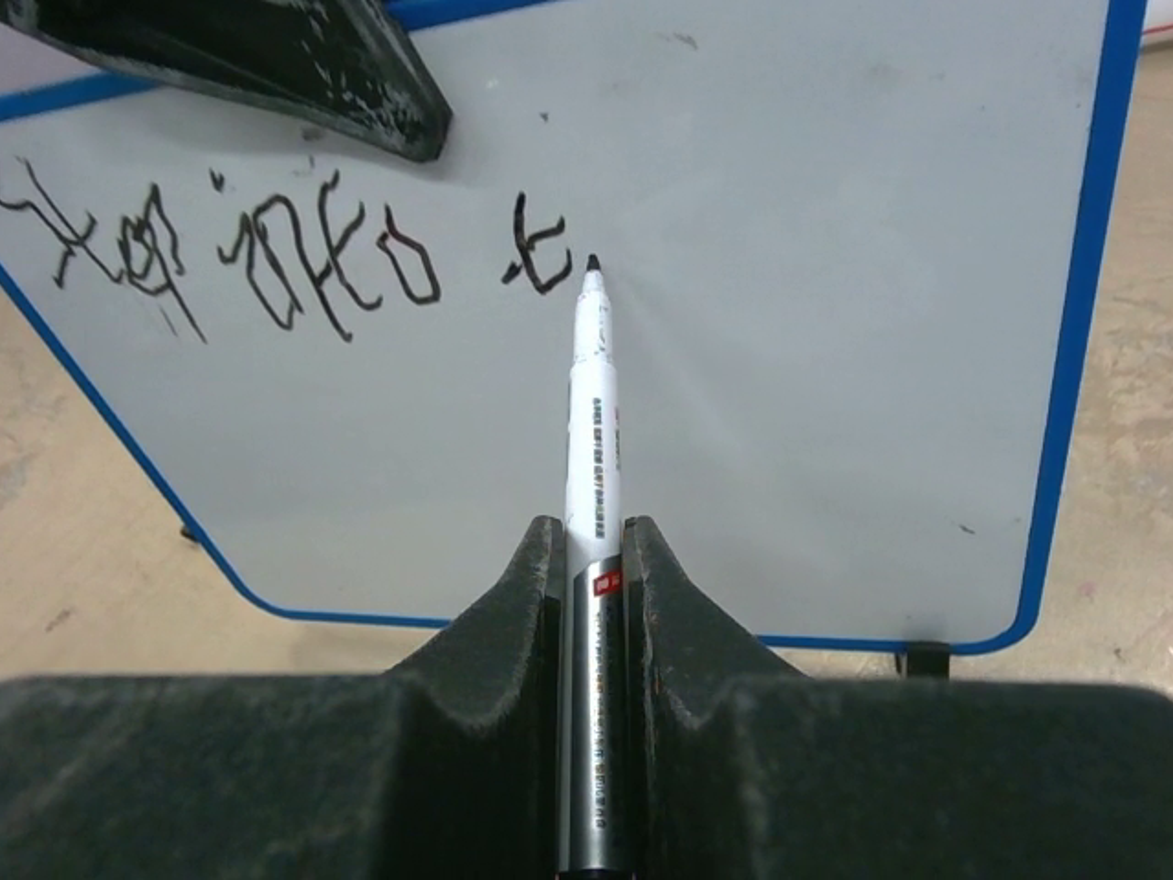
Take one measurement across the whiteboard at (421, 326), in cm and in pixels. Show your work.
Physical size ≈ 29.1 cm
Edges: (35, 326), (1085, 326)
Apparent size = 1085 − 35 = 1050 px
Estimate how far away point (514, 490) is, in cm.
24.6
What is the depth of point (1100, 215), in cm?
16.0
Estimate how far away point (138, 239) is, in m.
0.21
